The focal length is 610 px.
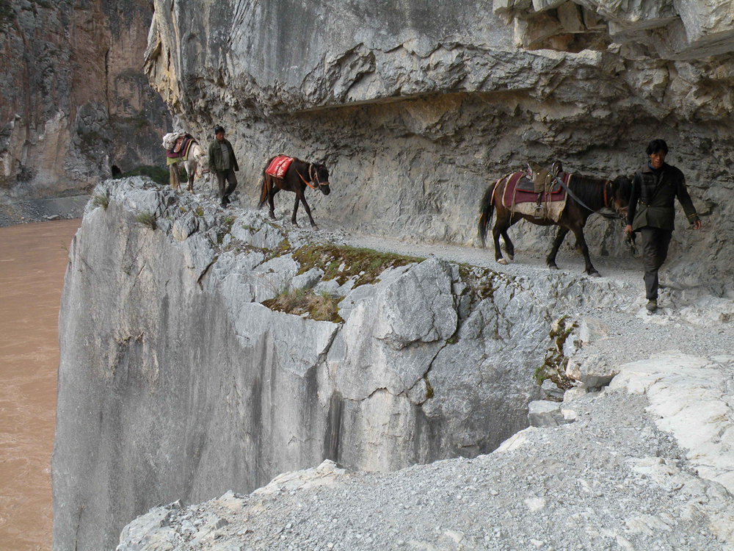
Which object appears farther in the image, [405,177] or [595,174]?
[405,177]

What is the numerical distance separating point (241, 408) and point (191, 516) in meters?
3.94

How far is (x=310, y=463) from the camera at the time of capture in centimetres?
665

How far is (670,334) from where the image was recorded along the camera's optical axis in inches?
206

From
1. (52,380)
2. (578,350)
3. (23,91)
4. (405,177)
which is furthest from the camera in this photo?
(23,91)

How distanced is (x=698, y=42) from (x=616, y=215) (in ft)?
10.4

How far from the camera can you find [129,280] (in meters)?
9.44

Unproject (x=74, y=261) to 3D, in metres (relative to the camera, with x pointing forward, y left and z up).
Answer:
(10.41, 5.00, 0.23)

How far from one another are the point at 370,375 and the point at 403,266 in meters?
1.25

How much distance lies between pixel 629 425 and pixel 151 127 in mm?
36683

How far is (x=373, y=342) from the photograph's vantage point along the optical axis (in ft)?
20.1

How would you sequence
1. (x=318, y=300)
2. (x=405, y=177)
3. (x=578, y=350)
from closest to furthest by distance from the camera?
(x=578, y=350), (x=318, y=300), (x=405, y=177)

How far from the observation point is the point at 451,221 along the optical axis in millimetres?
9492

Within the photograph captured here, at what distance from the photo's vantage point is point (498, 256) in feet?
25.2

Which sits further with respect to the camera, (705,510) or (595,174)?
(595,174)

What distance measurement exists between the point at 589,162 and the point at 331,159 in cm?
443

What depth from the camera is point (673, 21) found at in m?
4.14

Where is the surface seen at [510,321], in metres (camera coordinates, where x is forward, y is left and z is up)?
(5.89, -1.39, -0.44)

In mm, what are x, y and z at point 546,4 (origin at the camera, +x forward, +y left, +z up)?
(4531, -1334, 2010)

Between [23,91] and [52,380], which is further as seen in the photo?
[23,91]

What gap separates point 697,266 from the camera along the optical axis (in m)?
7.21

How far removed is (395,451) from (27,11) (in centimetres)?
3436

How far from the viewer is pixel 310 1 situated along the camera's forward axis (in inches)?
356
